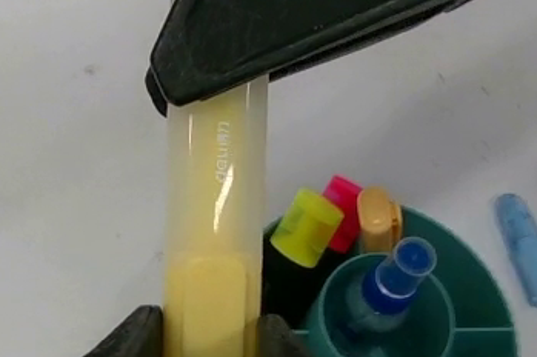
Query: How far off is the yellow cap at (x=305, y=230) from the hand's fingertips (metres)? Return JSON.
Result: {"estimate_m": 0.159}
